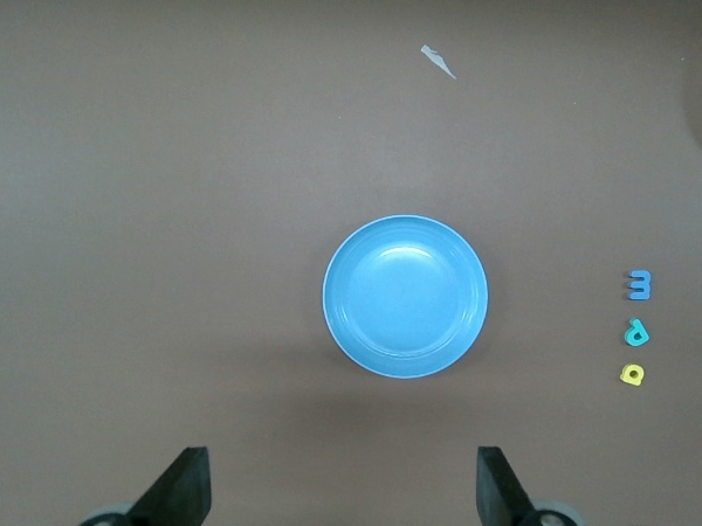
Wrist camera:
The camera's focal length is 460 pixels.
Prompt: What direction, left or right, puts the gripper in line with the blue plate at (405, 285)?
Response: right

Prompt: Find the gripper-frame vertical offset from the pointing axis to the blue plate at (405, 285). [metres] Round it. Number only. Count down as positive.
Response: -0.03

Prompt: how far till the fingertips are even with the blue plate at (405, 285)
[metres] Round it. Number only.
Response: 0.40

